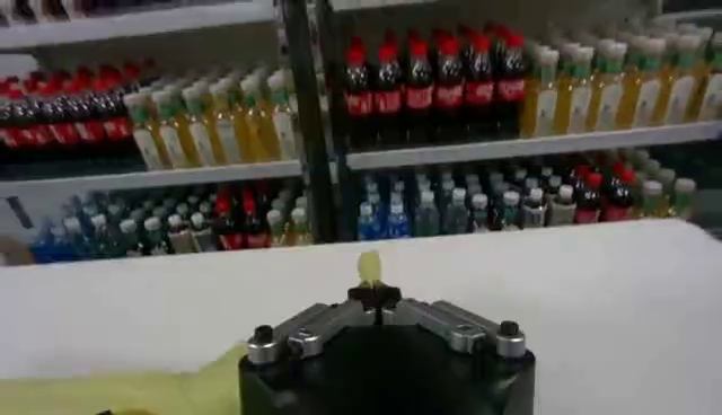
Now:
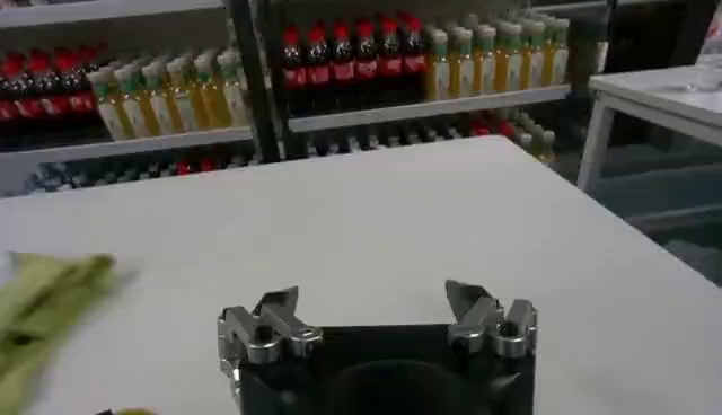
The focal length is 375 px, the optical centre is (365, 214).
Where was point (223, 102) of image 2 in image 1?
[272, 131]
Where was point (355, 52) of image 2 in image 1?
[435, 74]
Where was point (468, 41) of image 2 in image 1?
[587, 61]
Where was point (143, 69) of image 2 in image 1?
[184, 91]
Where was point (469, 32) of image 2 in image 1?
[589, 49]
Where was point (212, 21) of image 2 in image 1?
[264, 37]
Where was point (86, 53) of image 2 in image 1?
[130, 72]
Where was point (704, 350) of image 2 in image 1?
out of view
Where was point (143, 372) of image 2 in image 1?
out of view
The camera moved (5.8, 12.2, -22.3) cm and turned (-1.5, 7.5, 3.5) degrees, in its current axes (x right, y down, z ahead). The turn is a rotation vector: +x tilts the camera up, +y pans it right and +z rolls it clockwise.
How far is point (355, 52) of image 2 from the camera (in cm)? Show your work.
Same point in image 1: (435, 74)
Lens distortion: small
Corrected for the turn = (435, 74) rotated by (1.5, -7.5, -3.5) degrees = (377, 62)
Shift in x = 377 - 355 = 22 px
Pixels from centre = 377 - 365 = 12 px
Depth = (focal length * move right - pixels from centre * move ahead) / shift = (375 * 5.8 - 12 * (-22.3)) / 22 = (2175 - (-267.6)) / 22 = 2442.6 / 22 = 111.0 cm
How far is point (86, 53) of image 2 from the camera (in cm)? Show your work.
Same point in image 1: (130, 72)
Lens distortion: small
Corrected for the turn = (130, 72) rotated by (1.5, -7.5, -3.5) degrees = (42, 63)
Shift in x = 42 - 86 = -44 px
Pixels from centre = 42 - 365 = -323 px
Depth = (focal length * move right - pixels from centre * move ahead) / shift = (375 * 5.8 - (-323) * (-22.3)) / (-44) = (2175 - 7202.9) / (-44) = -5027.9 / (-44) = 114.3 cm
